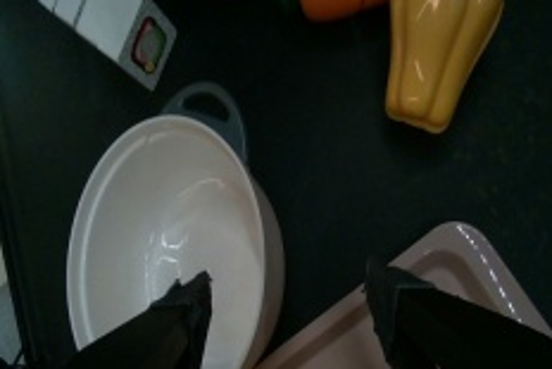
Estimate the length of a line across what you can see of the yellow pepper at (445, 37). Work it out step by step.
Physical size ≈ 4.2 cm
Endpoints: (394, 35), (489, 39)
Size in pixels = √((489 - 394)² + (39 - 35)²) = 95 px
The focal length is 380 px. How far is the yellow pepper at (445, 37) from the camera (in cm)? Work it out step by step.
Depth = focal length · physical size / size in pixels = 380 · 4.2 / 95 = 16.8 cm
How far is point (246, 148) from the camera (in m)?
0.231
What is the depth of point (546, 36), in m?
0.185
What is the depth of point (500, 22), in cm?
19.1
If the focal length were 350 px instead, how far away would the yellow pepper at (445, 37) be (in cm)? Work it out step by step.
Depth = focal length · physical size / size in pixels = 350 · 4.2 / 95 = 15.5 cm
